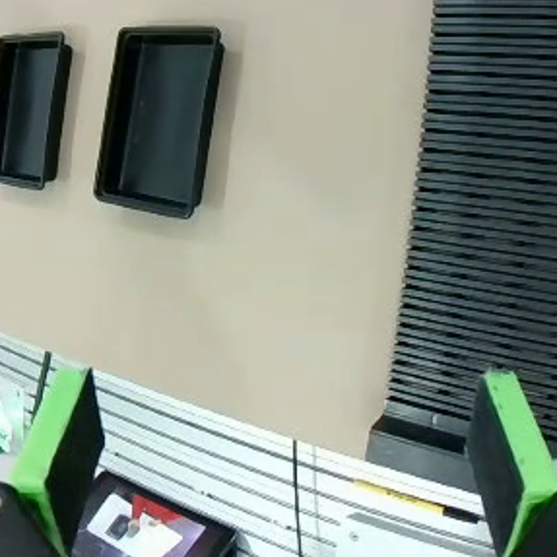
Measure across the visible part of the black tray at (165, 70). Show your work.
True span ~ 19.0 cm
Edge pixels: (145, 210), (172, 28)
Span in the image = sqrt((172 - 145)**2 + (210 - 28)**2) = 184 px
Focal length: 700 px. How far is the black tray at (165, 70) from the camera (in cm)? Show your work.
Depth = focal length * true span / span in the image = 700 * 19.0 / 184 = 72.3 cm
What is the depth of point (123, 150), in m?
0.749
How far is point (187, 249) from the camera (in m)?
0.703
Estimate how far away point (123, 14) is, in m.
0.769
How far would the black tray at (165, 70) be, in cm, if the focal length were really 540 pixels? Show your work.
Depth = focal length * true span / span in the image = 540 * 19.0 / 184 = 55.8 cm
